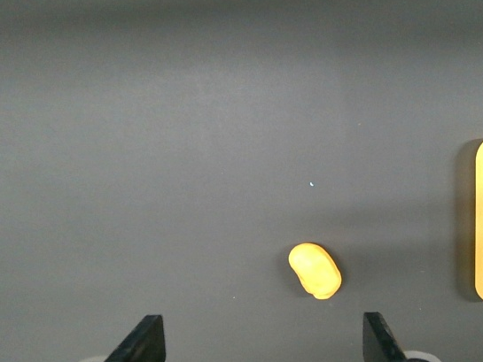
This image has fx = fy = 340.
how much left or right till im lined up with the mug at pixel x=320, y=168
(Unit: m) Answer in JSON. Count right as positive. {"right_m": null}
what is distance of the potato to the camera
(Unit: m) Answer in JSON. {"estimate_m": 0.500}
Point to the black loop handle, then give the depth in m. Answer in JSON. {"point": null, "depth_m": null}
